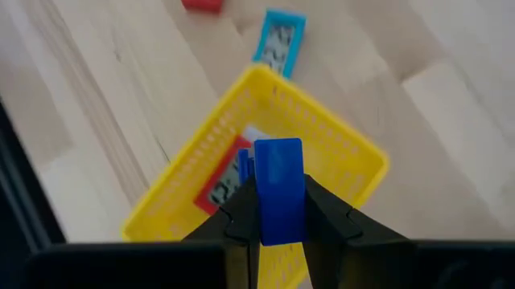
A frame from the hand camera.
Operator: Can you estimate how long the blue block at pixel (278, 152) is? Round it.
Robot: 3 centimeters
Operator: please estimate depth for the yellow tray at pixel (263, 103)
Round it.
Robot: 22 centimeters
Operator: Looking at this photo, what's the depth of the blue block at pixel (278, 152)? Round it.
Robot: 9 centimeters
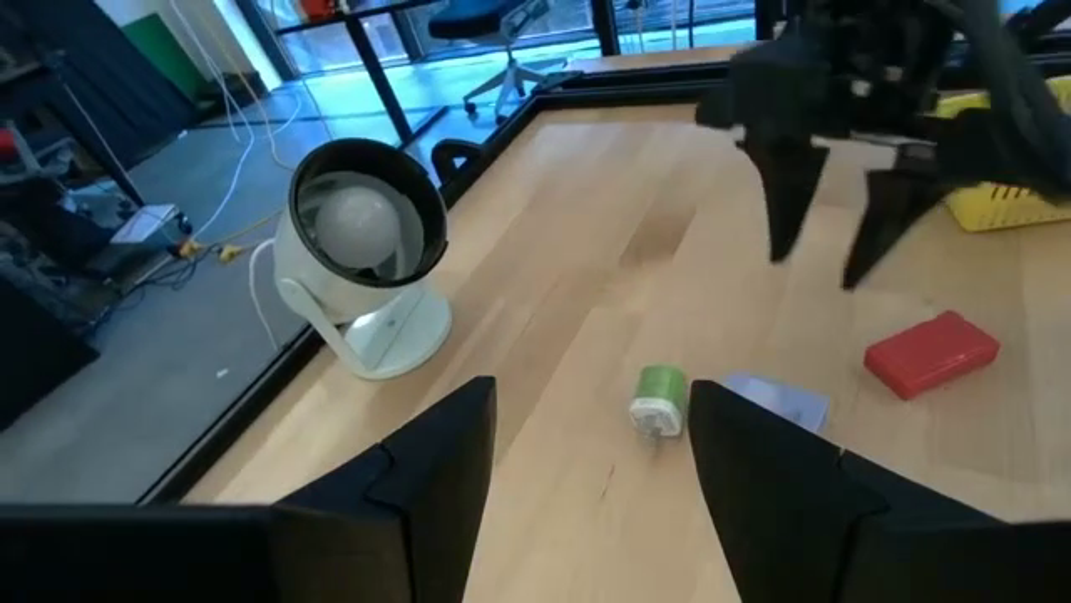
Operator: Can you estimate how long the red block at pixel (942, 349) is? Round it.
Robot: 7 centimeters
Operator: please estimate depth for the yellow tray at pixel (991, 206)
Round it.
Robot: 37 centimeters
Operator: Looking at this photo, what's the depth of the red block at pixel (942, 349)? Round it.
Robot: 32 centimeters
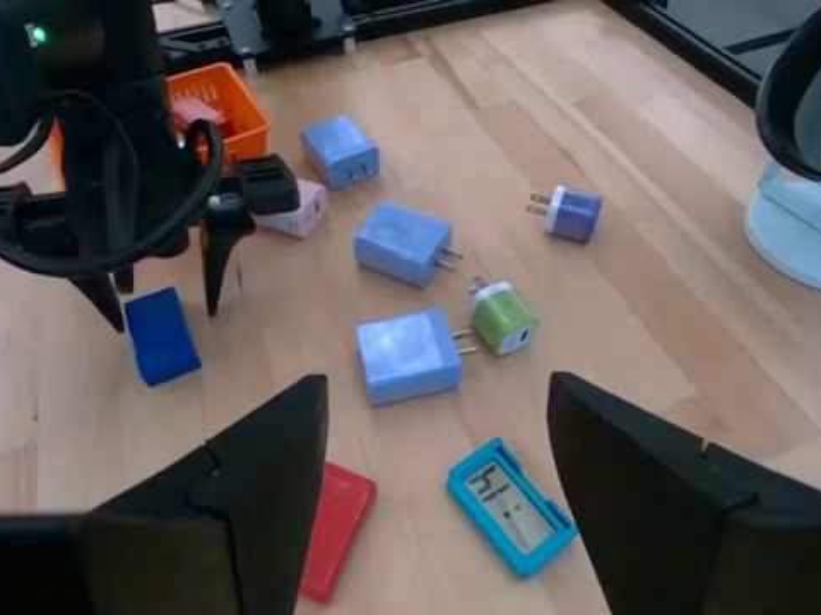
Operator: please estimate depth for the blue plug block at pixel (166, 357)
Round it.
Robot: 34 centimeters
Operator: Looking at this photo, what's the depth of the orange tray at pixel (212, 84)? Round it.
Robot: 48 centimeters
